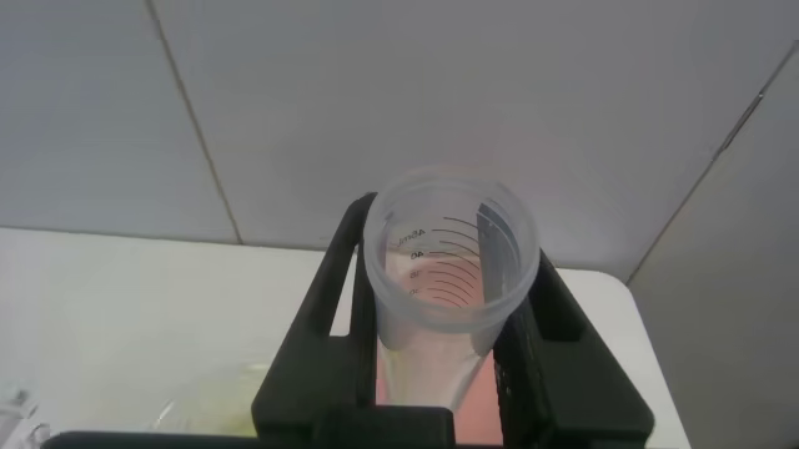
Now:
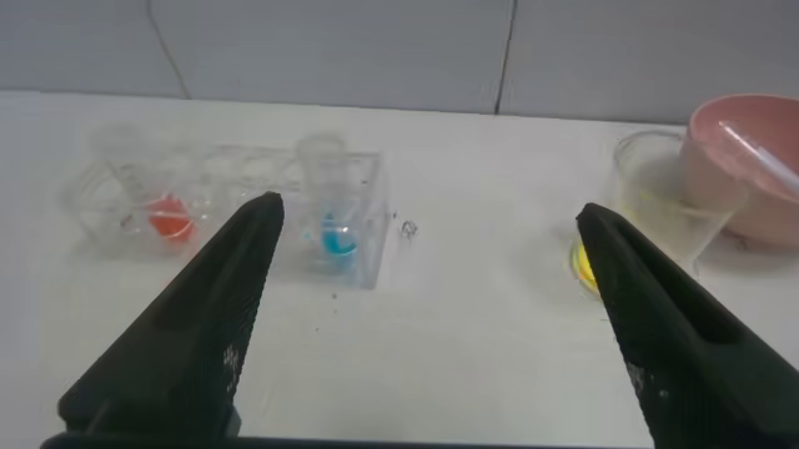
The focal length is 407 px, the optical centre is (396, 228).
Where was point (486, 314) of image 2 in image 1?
out of view
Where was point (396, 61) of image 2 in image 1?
[97, 189]
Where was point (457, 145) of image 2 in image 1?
[167, 289]
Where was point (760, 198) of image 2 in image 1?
hidden
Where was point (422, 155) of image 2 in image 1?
[117, 306]
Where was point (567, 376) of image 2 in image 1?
out of view
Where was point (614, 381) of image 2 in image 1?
out of view
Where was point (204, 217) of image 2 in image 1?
out of view
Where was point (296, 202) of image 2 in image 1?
out of view
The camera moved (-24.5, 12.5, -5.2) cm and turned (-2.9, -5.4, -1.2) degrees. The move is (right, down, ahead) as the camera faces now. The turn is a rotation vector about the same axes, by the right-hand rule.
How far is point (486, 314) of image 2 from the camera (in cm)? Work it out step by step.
Same point in image 1: out of view, so can't triangulate
Estimated depth: about 30.8 cm
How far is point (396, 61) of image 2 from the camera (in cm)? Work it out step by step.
Same point in image 1: (97, 189)
Lens distortion: small
Corrected for the turn = (97, 189) rotated by (2.9, 5.4, 1.2) degrees = (152, 166)
Shift in x = 152 - 396 = -244 px
Pixels from centre = 152 - 396 = -244 px
Depth = (focal length * move right - pixels from centre * move ahead) / shift = (407 * (-24.5) - (-244) * (-5.2)) / (-244) = (-9971.5 - 1268.8) / (-244) = -11240.3 / (-244) = 46.1 cm
